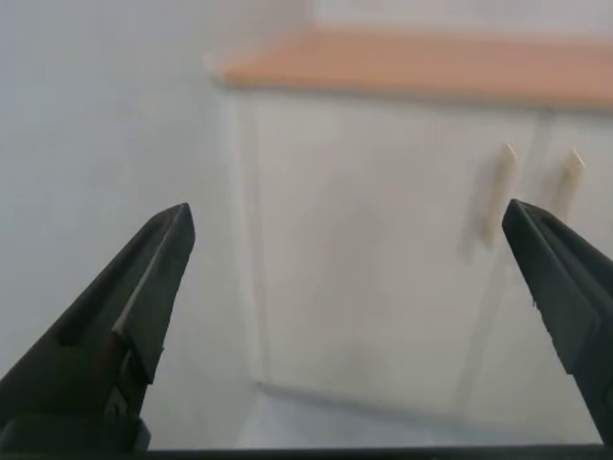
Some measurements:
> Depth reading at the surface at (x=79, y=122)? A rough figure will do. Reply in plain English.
Depth: 34 centimetres.
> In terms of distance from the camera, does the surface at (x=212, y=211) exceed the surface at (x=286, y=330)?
no
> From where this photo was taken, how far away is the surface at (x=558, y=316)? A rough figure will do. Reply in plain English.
That's 10 centimetres.
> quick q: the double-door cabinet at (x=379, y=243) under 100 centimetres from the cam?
yes
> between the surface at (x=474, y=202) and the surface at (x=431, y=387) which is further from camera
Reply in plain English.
My answer is the surface at (x=431, y=387).
